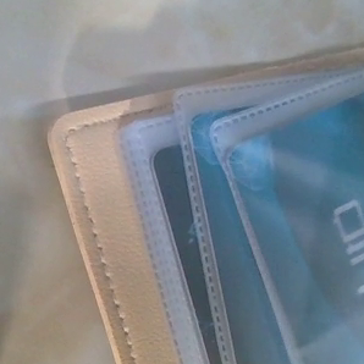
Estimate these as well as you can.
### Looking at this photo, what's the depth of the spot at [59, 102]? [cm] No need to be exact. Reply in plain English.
The depth is 10 centimetres.

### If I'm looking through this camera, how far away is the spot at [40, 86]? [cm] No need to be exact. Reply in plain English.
Somewhere near 10 centimetres.

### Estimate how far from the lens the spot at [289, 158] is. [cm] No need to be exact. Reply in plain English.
Depth: 11 centimetres.

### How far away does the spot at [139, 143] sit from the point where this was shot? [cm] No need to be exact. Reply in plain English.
Looks like 10 centimetres.

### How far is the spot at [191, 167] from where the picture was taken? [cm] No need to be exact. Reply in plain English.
It's 10 centimetres away.

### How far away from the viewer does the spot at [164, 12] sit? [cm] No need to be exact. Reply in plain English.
The camera is 11 centimetres from the spot at [164, 12].

